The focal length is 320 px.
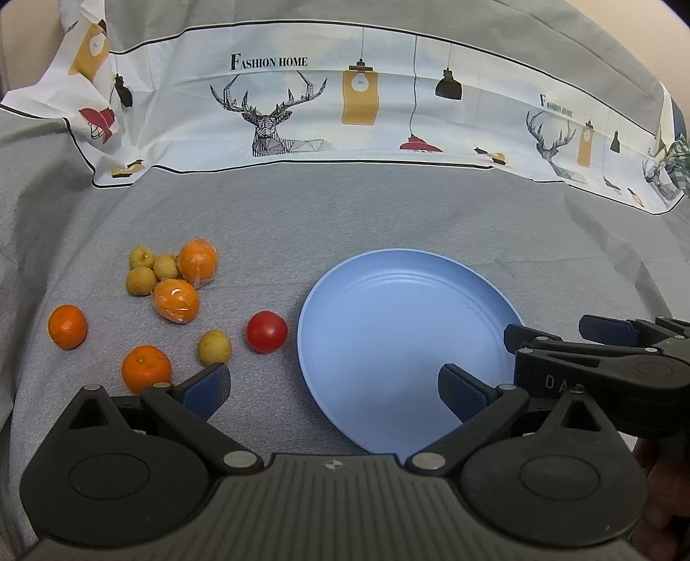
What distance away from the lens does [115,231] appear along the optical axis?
0.298 m

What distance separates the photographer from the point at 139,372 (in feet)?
0.618

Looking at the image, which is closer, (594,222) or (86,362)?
(86,362)

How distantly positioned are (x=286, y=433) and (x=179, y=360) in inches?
4.00

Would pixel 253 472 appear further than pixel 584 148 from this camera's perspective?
No

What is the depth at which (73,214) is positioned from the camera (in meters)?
0.300

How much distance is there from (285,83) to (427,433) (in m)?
0.531

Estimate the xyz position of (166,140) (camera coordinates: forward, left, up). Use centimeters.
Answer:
(43.4, 28.2, 24.7)

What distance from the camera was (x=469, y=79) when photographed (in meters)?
0.478

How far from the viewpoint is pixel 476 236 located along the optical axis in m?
0.365

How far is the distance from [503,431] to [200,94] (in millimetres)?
569

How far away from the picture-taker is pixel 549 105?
0.512 metres

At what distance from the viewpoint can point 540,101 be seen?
1.664 feet

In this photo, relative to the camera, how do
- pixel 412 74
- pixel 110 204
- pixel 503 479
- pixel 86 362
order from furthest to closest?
pixel 412 74, pixel 110 204, pixel 86 362, pixel 503 479

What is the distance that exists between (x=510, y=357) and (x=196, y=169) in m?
0.438

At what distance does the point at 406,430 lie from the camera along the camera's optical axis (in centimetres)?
20.8

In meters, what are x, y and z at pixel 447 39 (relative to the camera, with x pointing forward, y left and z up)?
(0.428, -0.201, 0.456)

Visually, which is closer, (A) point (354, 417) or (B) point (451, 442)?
(B) point (451, 442)

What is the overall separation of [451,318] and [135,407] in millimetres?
257

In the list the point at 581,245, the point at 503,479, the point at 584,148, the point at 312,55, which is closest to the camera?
the point at 503,479

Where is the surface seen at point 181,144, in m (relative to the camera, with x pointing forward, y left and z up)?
(0.414, 0.240, 0.222)

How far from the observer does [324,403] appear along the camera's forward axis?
0.199 meters

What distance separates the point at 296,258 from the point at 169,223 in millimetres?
155
